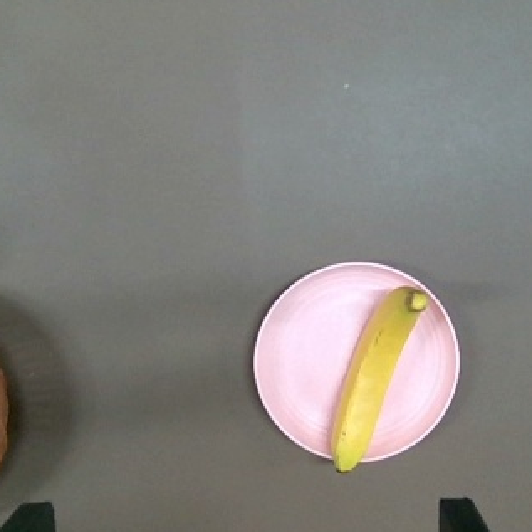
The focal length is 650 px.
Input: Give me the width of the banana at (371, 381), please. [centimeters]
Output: Approx. 4.2 cm
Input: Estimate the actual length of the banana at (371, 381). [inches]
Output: Approx. 7.2 in
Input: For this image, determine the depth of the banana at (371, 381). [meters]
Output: Approx. 0.607 m
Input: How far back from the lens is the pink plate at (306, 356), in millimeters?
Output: Approx. 643 mm
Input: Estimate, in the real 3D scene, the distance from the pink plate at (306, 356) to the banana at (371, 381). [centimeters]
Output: Approx. 7.3 cm
